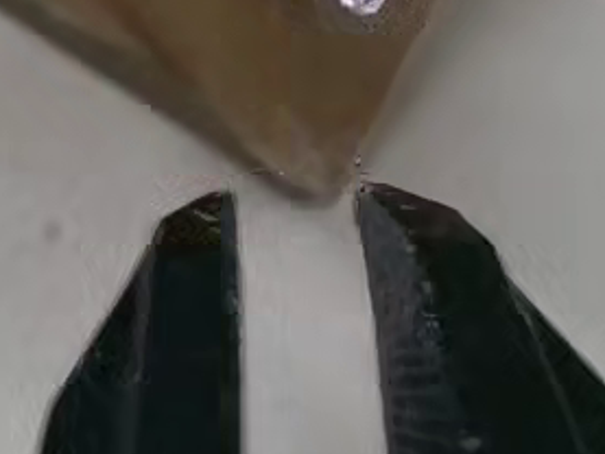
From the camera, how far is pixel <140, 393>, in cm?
~6.5 centimeters.
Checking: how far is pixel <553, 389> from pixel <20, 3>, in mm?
~213 millimeters.
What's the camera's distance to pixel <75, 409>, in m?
~0.067 meters.
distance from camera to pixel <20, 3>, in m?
~0.240 meters.
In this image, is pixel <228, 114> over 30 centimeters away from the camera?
Nope.
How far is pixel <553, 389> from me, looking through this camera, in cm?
~6.9 centimeters.
